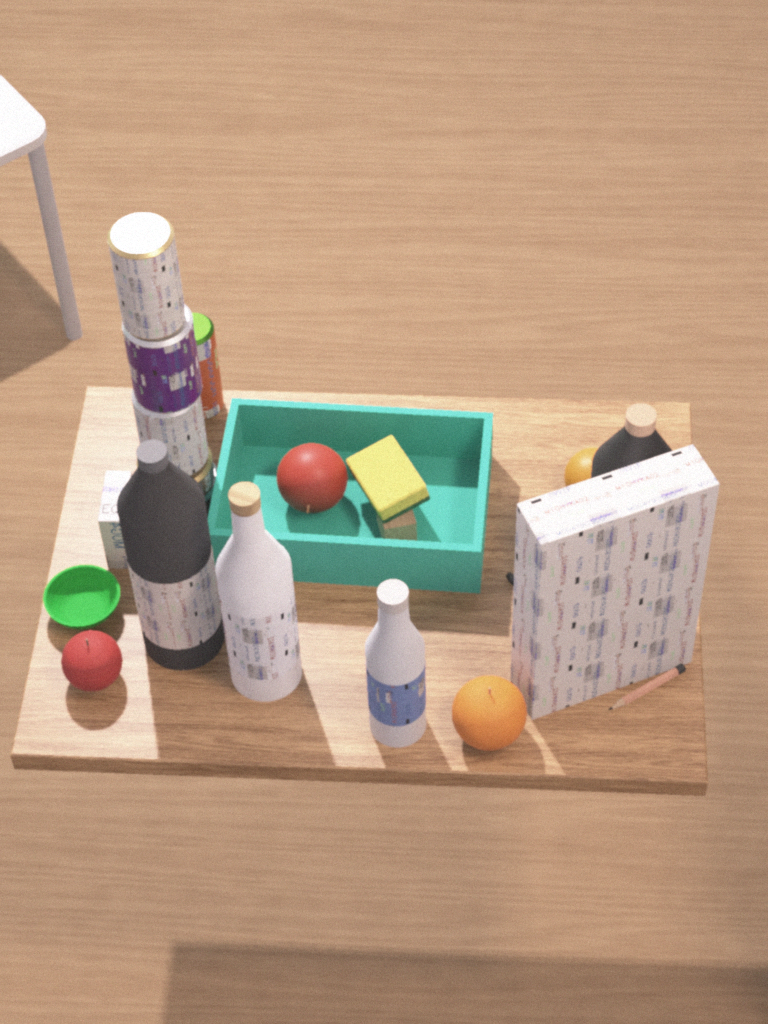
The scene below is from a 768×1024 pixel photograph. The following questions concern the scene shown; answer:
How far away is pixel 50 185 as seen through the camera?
3.23 m

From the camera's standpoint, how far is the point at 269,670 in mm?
2110

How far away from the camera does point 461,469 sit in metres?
2.34

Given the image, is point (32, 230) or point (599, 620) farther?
point (32, 230)

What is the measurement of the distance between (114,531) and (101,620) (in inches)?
3.91

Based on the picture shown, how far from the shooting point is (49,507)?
10.723 ft

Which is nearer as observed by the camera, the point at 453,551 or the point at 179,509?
the point at 179,509

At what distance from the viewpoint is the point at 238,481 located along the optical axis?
2341 millimetres

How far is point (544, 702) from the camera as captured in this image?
2.11 metres

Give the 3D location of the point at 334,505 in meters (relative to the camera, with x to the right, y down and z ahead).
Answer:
(-0.056, -0.007, 2.286)

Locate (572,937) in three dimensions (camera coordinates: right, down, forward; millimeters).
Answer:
(257, 580, 2768)

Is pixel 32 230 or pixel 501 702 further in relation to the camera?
pixel 32 230

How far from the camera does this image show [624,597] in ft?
6.63

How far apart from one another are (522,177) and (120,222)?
1814 mm

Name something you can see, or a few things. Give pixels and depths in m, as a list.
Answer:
- can [165,369]: 2.114 m

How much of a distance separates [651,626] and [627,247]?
5.386 ft

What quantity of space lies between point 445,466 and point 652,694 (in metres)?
0.38

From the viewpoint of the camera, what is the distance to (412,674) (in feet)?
6.62
